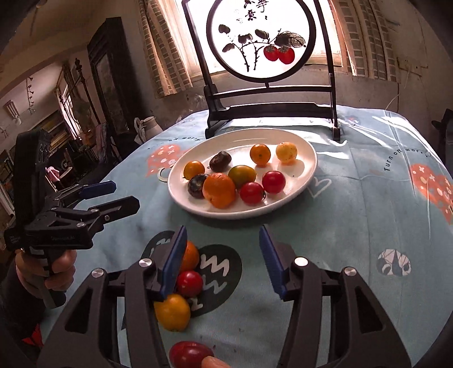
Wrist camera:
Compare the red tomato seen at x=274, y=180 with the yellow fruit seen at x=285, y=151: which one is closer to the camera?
Going with the red tomato.

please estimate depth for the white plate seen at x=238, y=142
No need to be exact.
38 cm, roughly.

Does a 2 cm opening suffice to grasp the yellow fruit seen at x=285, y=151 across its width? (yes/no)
No.

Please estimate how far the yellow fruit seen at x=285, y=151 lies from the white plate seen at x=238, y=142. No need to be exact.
Estimated: 13 cm.

